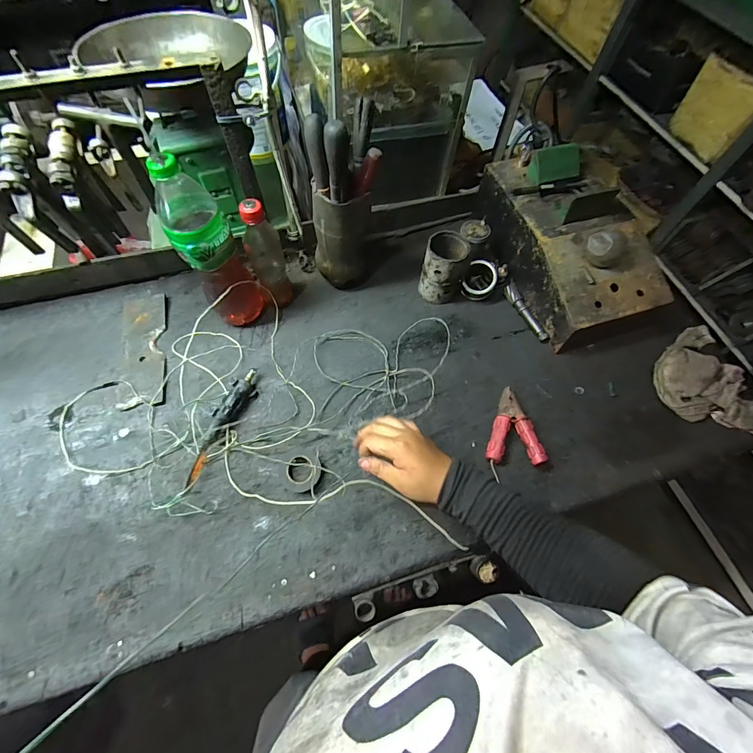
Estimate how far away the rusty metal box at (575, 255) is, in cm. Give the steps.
Edge pixels: (512, 158), (599, 338)
Physical span ≈ 34.7 cm
Apparent span = √((599 - 512)² + (338 - 158)²) = 200 px
Focal length ≈ 370 px
Depth = focal length × physical span / apparent span = 370 × 34.7 / 200 = 64.2 cm
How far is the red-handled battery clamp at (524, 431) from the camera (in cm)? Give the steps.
Edge pixels: (504, 388), (542, 466)
Physical span ≈ 12.8 cm
Apparent span = √((542 - 504)² + (466 - 388)²) = 87 px
Depth = focal length × physical span / apparent span = 370 × 12.8 / 87 = 54.4 cm
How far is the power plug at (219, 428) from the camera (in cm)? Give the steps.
Edge pixels: (258, 380), (186, 480)
Physical span ≈ 18.1 cm
Apparent span = √((258 - 186)² + (480 - 380)²) = 123 px
Depth = focal length × physical span / apparent span = 370 × 18.1 / 123 = 54.4 cm
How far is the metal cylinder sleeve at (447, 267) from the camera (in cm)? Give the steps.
Edge pixels: (454, 231), (435, 304)
Physical span ≈ 13.1 cm
Apparent span = √((454 - 435)² + (304 - 231)²) = 75 px
Depth = focal length × physical span / apparent span = 370 × 13.1 / 75 = 64.6 cm
